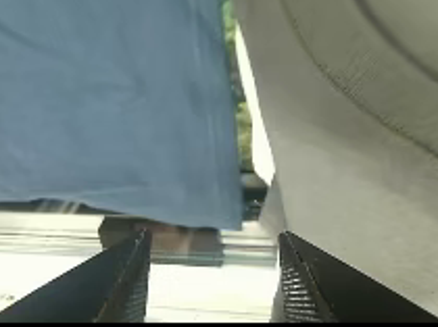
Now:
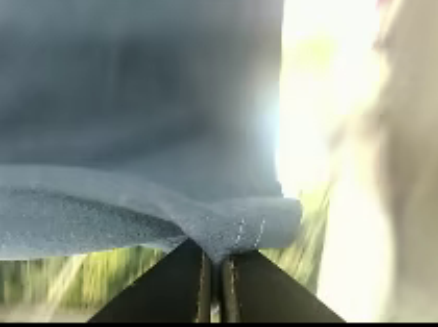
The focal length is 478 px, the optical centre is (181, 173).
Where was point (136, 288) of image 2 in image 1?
on the gripper
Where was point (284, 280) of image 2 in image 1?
on the gripper
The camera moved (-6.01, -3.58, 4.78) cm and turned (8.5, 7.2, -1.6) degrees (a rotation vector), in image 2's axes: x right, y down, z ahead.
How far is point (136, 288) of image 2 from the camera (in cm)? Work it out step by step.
In image 1: it moves with the camera, so can't triangulate
Depth by eye ≈ 11.8 cm
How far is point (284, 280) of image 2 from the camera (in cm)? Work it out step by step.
In image 1: it moves with the camera, so can't triangulate
Depth by eye ≈ 12.5 cm
